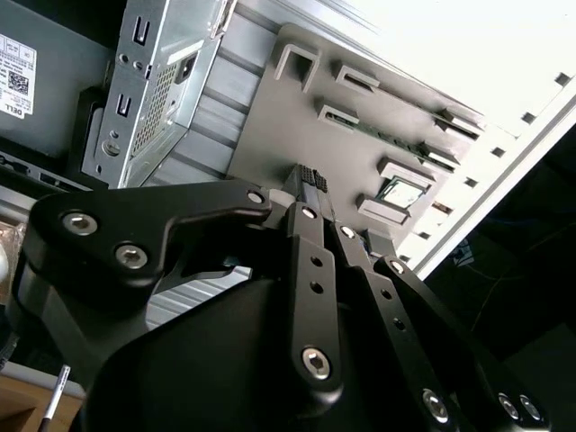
**Question:** Tell me the distance between the surface at (126,189) and the surface at (197,174). Answer in centimetres.
**Answer:** 31.3 centimeters

**Question:** Please compute the straight-line distance between the surface at (414,343) and the surface at (397,352). Answer in centimetres.
**Answer:** 0.9 centimeters

**Question:** Compute the depth of the surface at (269,57) in camera coordinates. Answer in centimetres.
**Answer:** 32.4 centimeters

**Question:** what is distance of the surface at (126,189) to the camera
Answer in centimetres.
**Answer:** 8.8 centimeters

